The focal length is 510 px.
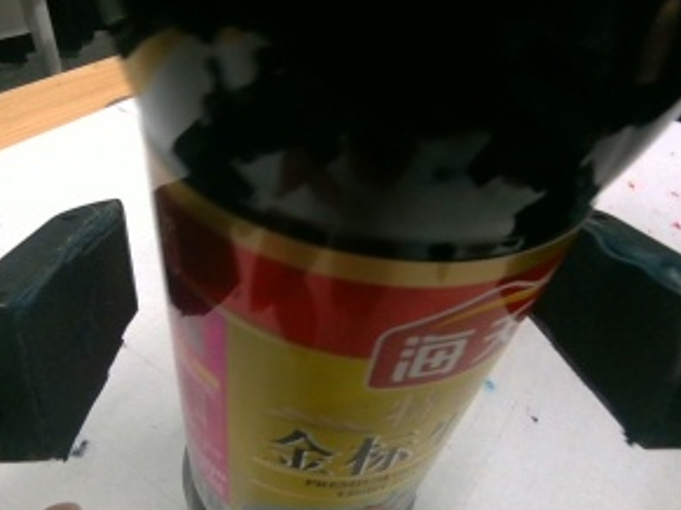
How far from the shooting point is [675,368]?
0.075 metres

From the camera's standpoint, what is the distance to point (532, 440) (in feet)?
0.606

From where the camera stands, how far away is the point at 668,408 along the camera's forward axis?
0.249 ft

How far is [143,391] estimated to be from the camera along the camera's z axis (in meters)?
0.174

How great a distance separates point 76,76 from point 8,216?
0.523ft

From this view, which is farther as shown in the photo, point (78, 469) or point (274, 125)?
point (78, 469)

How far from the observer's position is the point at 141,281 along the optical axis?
212mm

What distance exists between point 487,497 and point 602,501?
4.0cm

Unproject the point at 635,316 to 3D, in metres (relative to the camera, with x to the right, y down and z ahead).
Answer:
(0.045, 0.010, 0.081)

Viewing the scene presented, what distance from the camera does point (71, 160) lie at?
0.268 metres

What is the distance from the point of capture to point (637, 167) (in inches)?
13.70

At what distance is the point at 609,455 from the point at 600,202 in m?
0.170

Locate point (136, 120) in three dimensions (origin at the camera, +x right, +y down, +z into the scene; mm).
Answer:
(-128, -84, 309)

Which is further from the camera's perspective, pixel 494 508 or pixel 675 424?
pixel 494 508

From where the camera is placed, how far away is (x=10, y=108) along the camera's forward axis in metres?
0.300

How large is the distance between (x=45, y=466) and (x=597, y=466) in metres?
0.185

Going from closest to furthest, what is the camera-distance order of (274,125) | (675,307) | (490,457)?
1. (274,125)
2. (675,307)
3. (490,457)

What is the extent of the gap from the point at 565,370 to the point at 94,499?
0.180 meters

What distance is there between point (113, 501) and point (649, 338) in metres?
0.147

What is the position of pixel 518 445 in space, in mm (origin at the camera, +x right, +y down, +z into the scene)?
(63, 68, 183)

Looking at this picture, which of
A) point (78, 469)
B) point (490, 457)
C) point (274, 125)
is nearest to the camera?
point (274, 125)

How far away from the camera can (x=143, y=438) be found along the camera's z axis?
0.531 ft

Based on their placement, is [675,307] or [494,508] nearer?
[675,307]
